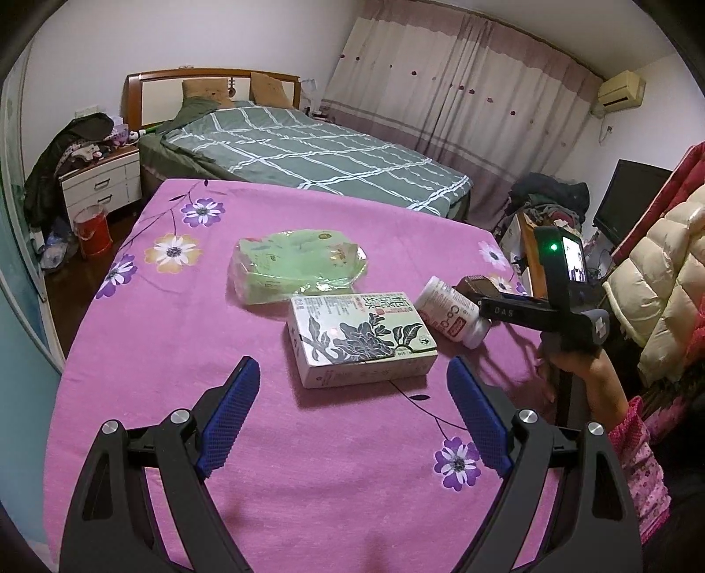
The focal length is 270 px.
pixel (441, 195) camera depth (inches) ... 49.3
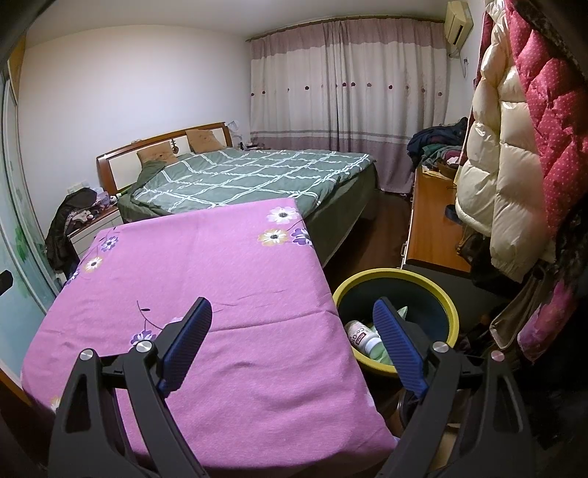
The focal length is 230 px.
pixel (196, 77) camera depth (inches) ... 89.5
